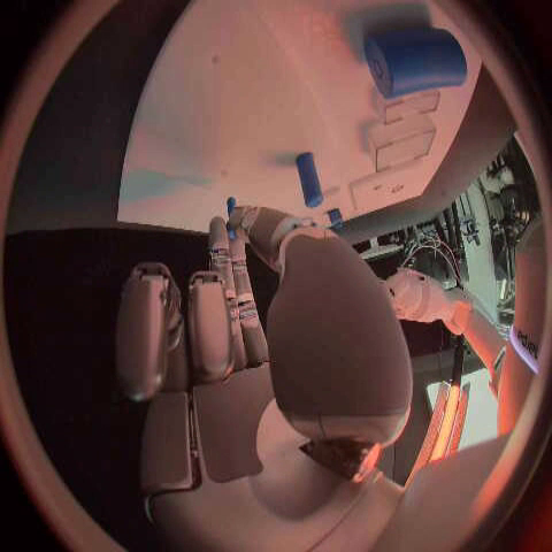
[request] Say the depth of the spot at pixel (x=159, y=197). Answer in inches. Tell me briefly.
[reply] The spot at pixel (x=159, y=197) appears at a camera distance of 5.2 inches.
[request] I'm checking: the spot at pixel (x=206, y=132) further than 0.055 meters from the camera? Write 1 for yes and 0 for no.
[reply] 1
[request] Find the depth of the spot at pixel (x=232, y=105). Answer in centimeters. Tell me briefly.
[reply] The estimated depth of the spot at pixel (x=232, y=105) from the camera is 7.7 centimeters.
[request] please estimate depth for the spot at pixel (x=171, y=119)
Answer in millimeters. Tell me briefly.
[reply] In this image, the depth of the spot at pixel (x=171, y=119) is roughly 70 millimeters.
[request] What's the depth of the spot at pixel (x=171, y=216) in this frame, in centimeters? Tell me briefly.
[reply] Looking through the camera, the spot at pixel (x=171, y=216) is about 17.4 centimeters away.
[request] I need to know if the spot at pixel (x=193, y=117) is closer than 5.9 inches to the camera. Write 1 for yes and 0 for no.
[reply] 1
